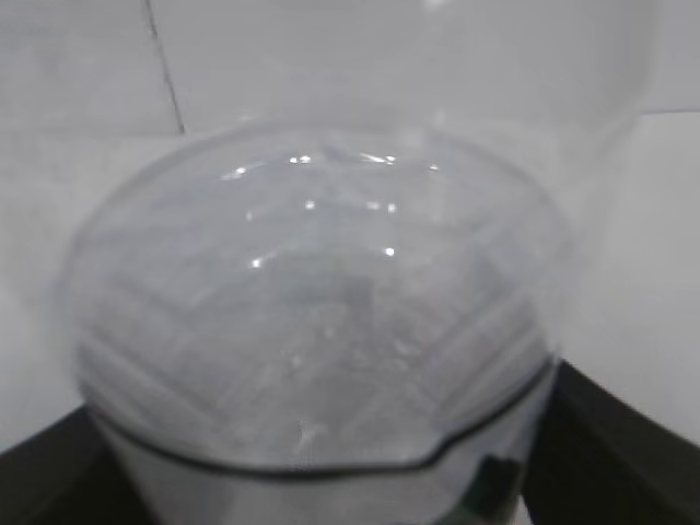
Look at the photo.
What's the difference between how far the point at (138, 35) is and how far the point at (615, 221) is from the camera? Depth-wise, the point at (138, 35) exceeds the point at (615, 221) by 5.2 centimeters.
